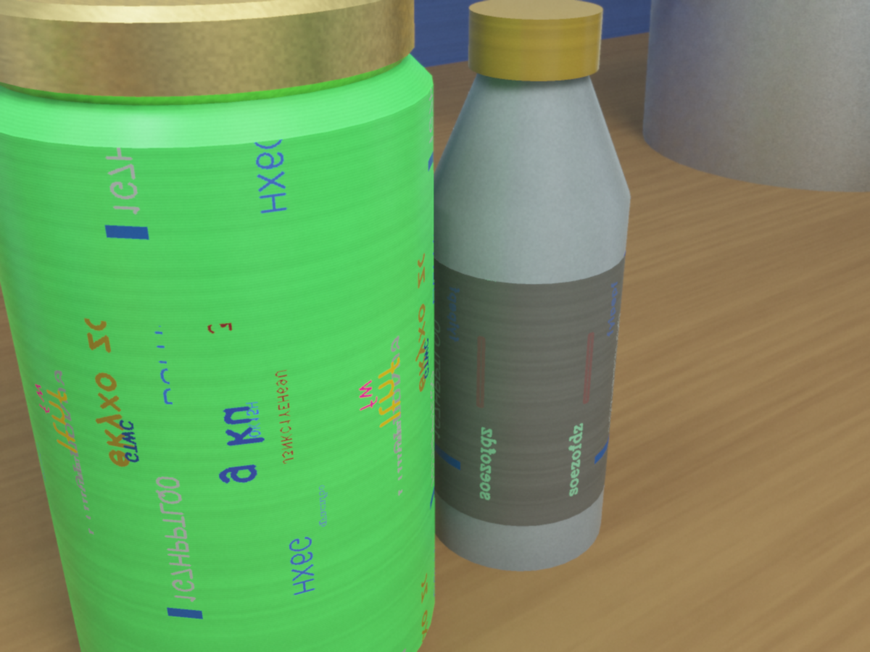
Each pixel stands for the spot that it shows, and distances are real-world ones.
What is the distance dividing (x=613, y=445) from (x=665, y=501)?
3.1 cm

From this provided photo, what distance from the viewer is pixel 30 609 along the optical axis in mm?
252

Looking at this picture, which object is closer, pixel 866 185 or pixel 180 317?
pixel 180 317

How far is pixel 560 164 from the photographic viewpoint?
8.68 inches

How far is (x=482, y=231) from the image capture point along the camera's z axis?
225 millimetres

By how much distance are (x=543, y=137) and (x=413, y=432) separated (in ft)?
0.234

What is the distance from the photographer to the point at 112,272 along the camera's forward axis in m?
0.162

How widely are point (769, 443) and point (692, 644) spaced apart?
0.099 meters

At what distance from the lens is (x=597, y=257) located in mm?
230

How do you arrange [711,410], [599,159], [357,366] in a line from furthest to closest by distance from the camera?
[711,410] → [599,159] → [357,366]

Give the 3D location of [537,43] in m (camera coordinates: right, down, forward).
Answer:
(0.022, -0.060, 0.212)

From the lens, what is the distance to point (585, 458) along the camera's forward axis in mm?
255

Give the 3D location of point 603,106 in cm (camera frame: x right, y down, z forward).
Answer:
(12.0, -15.6, 70.5)

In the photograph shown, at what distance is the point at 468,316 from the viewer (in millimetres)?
236

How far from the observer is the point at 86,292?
16.5 centimetres

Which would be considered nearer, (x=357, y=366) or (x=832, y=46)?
(x=357, y=366)

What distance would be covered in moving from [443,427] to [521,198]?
0.068m
